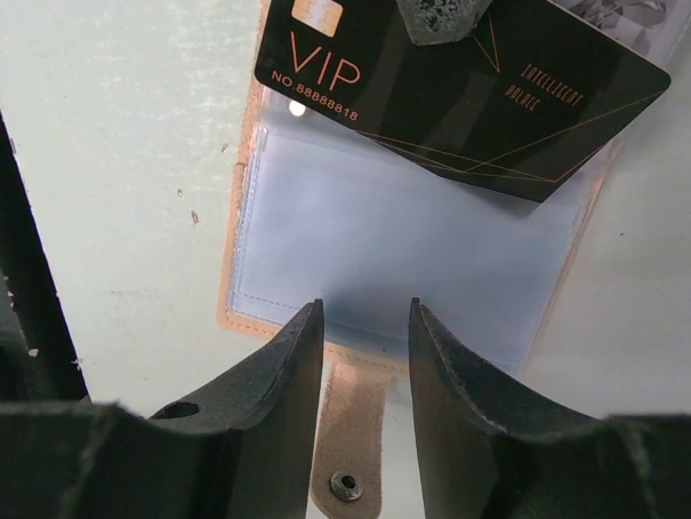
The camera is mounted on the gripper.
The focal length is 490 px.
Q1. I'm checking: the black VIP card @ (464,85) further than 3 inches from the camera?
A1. Yes.

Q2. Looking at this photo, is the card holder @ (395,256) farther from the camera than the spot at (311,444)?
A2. Yes.

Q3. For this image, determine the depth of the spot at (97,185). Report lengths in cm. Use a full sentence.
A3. The spot at (97,185) lies at roughly 15.9 centimeters from the camera.

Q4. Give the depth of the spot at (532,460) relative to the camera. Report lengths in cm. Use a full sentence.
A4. The estimated depth of the spot at (532,460) from the camera is 4.3 centimeters.

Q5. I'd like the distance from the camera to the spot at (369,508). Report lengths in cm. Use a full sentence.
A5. The spot at (369,508) lies at roughly 13.9 centimeters from the camera.

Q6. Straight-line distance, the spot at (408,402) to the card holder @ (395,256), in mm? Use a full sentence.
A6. The real-world distance between the spot at (408,402) and the card holder @ (395,256) is approximately 58 millimeters.

